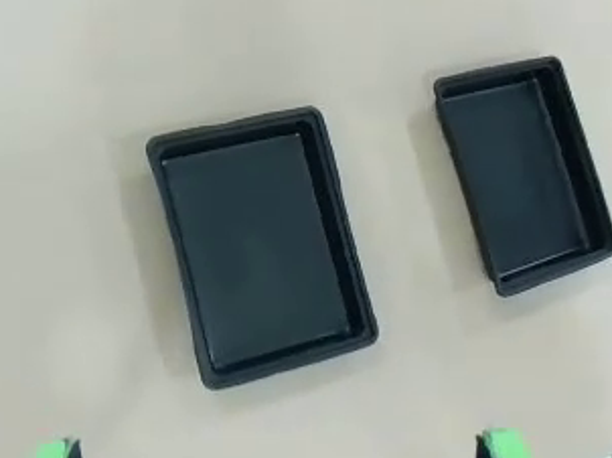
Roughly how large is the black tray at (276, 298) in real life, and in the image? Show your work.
Physical size ≈ 18.8 cm
Edges: (232, 124), (293, 368)
Apparent size = √((293 − 232)² + (368 − 124)²) = 252 px
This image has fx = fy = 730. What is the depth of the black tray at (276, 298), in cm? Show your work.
Distance from the camera = focal length × physical size ÷ apparent size = 730 × 18.8 ÷ 252 = 54.5 cm
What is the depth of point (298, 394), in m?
0.562
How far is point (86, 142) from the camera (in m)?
0.543
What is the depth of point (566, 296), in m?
0.630
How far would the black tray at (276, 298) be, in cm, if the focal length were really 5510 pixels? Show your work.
Distance from the camera = focal length × physical size ÷ apparent size = 5510 × 18.8 ÷ 252 = 411.1 cm
